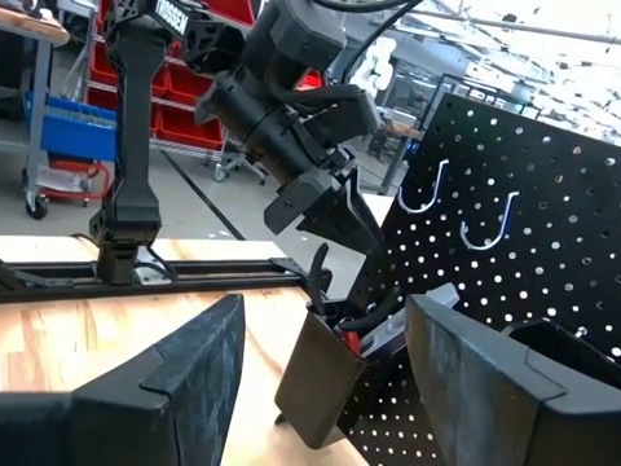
Q1. Checking: how far is the spot at 593,350 from the spot at 533,236 in metres?
A1. Close to 0.101 metres.

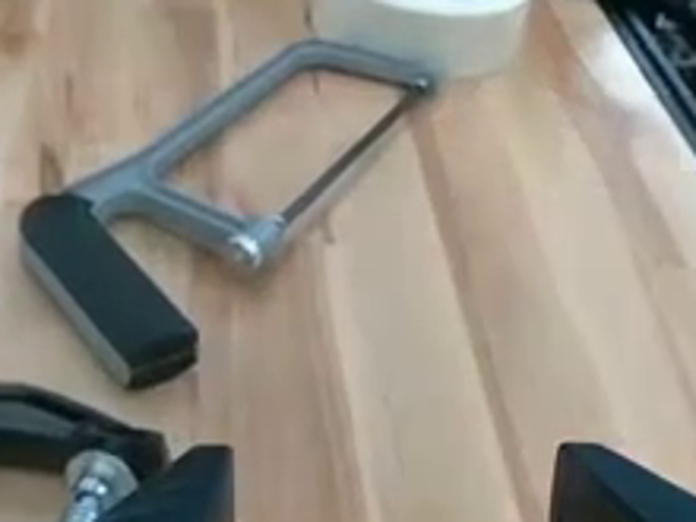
Q2. Checking: how far is the spot at 159,17 from the spot at 583,333 in metres?
A2. Close to 0.291 metres.

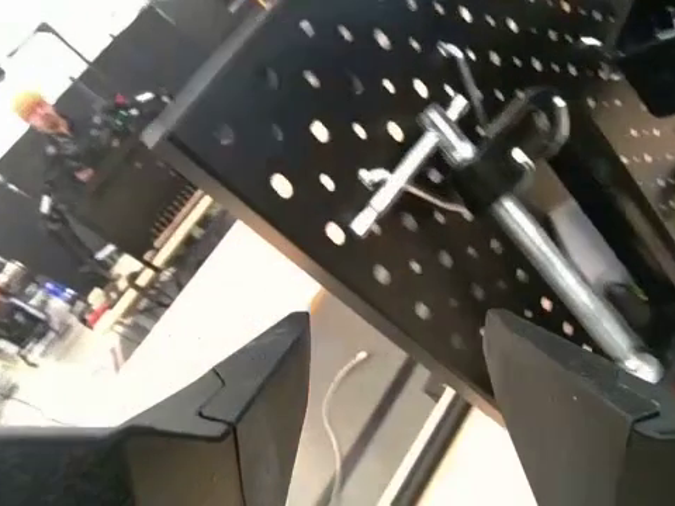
Q3. Checking: how far is the spot at 266,375 from the spot at 101,183 in metres?
A3. Close to 2.392 metres.

